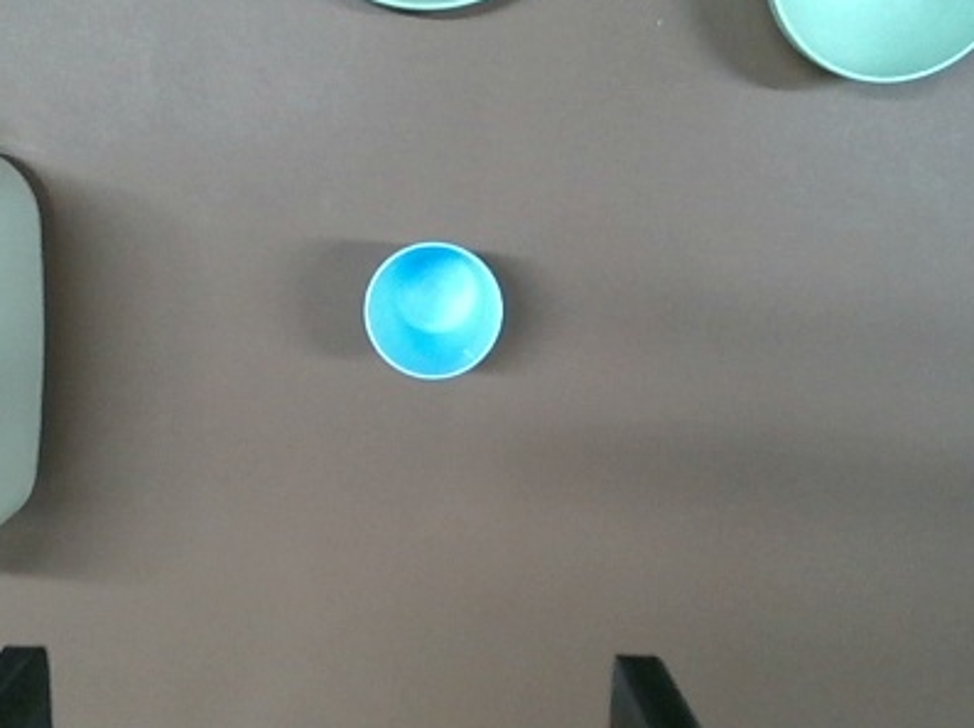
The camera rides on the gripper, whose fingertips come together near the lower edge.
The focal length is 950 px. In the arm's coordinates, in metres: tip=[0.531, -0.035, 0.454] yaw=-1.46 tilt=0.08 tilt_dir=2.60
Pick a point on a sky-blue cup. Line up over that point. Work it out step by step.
Sky-blue cup: at (430, 300)
Where the gripper would land: (412, 339)
Gap right in the image ≈ 0.010 m
Gap up in the image ≈ 0.022 m
Image right, in the arm's axes = (cos(yaw), sin(yaw)) = (cos(-1.46), sin(-1.46)) = (0.111, -0.994)
Image up, in the arm's axes = (-sin(yaw), cos(yaw)) = (0.994, 0.111)
Move = gap right × image right + gap up × image up = 0.010 × (0.111, -0.994) + 0.022 × (0.994, 0.111) = (0.023, -0.007) m
Goal = tip + move = (0.531, -0.035) + (0.023, -0.007) = (0.554, -0.042) m
Length of the move = √(0.023² + (-0.007)²) = 0.024 m
Already lined up (within 0.02 m)? 0.024 ≥ 0.02, so no
